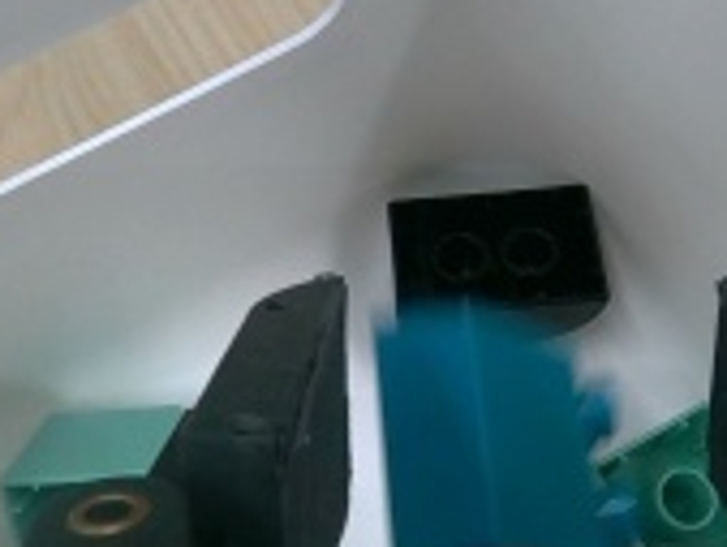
Distance, the blue brick at <488, 463> to the black brick at <501, 247> (cm)?
Answer:
roughly 8.5 cm
Is the black brick at <501, 247> less than 40 cm from the camera?
Answer:
yes
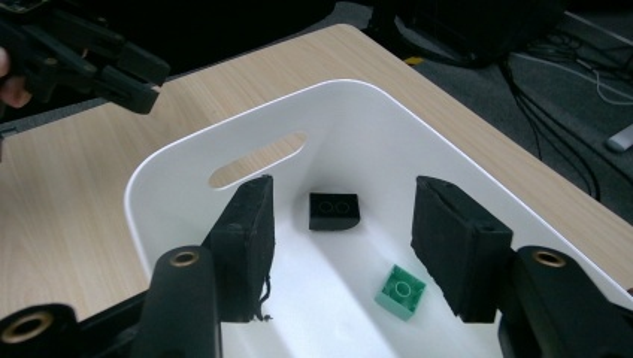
Distance, the black brick at <335, 211> to the green brick at <402, 291> (cm)?
Answer:
roughly 9.1 cm
Is the black brick at <335, 211> less than 39 cm from the camera?
Answer:
yes
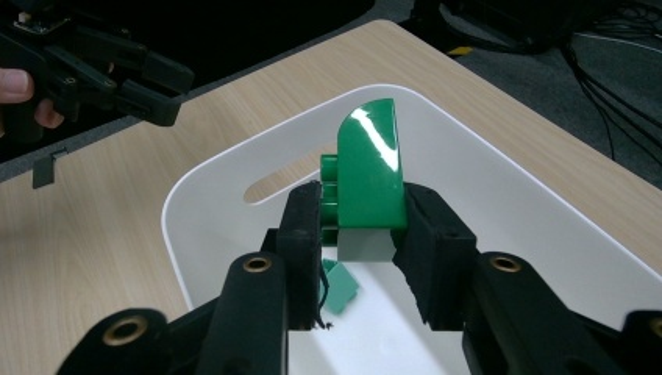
Distance, the green block at <369, 177> to the point at <214, 191> (cm)?
Answer:
roughly 14.4 cm
Is the green block at <369, 177> less than 4.7 cm from the camera?
Answer:
no
